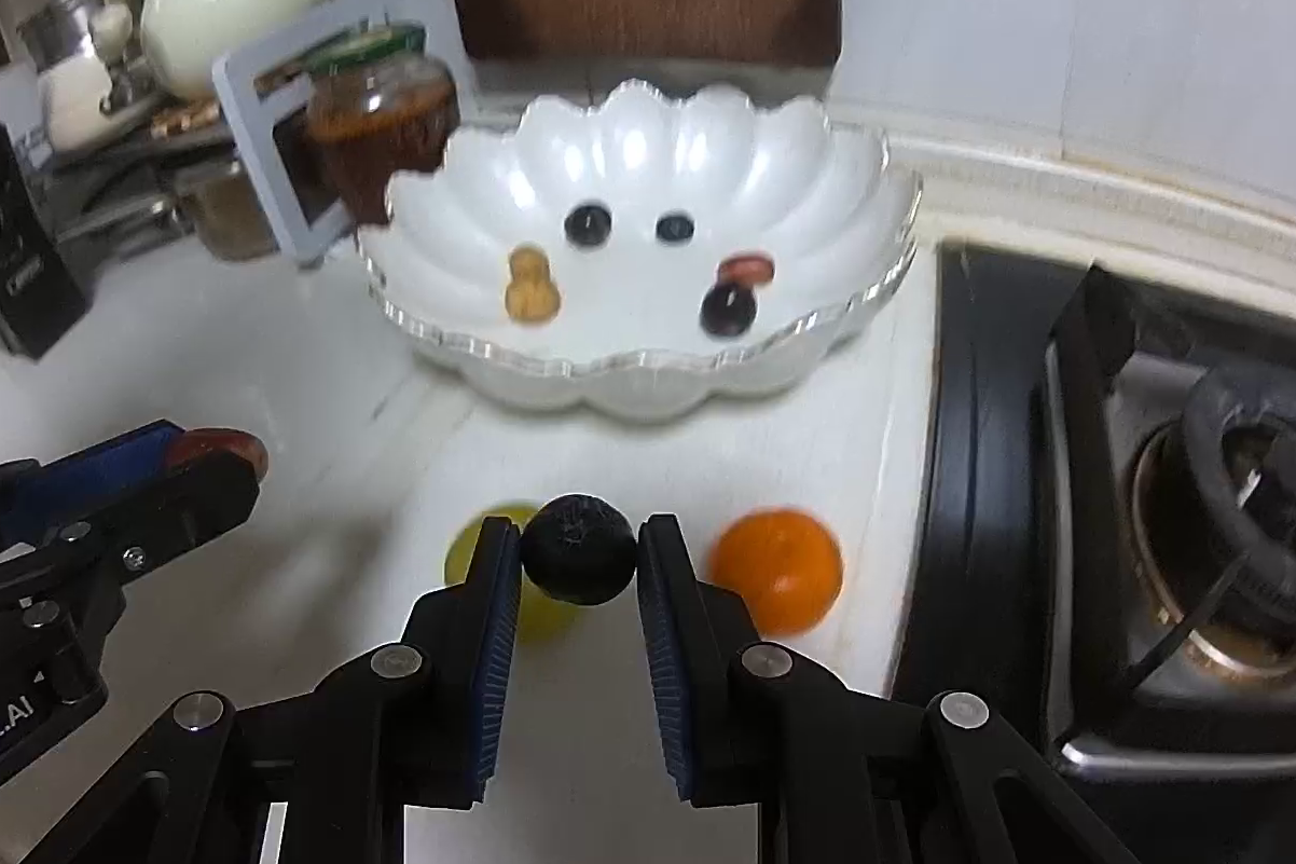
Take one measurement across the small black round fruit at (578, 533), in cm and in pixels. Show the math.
Real size ~ 2.2 cm
Edges: (578, 494), (578, 606)
Apparent size = 606 - 494 = 112 px
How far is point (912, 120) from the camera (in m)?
0.374
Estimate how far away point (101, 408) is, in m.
0.377
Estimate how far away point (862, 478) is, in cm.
24.8
